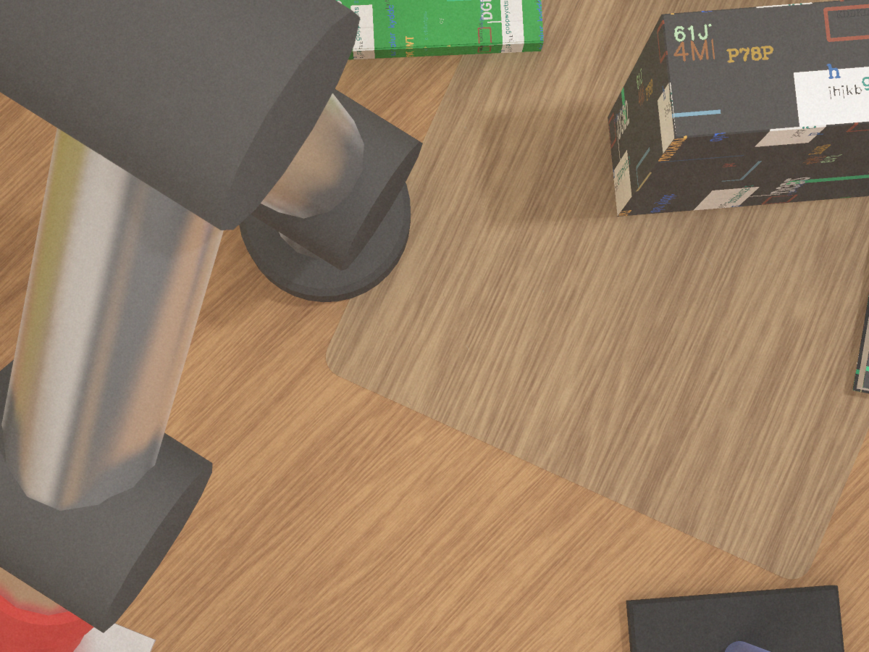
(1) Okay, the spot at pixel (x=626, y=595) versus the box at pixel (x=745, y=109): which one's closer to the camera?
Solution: the box at pixel (x=745, y=109)
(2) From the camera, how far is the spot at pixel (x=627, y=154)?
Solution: approx. 93.5 centimetres
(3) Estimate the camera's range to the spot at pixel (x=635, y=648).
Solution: approx. 95.2 centimetres
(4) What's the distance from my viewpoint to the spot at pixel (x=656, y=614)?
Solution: approx. 95.4 centimetres
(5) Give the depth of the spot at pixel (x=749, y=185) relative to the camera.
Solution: approx. 92.9 centimetres
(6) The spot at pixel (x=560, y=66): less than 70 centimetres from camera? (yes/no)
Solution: no
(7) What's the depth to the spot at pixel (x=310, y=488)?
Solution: approx. 97.3 centimetres
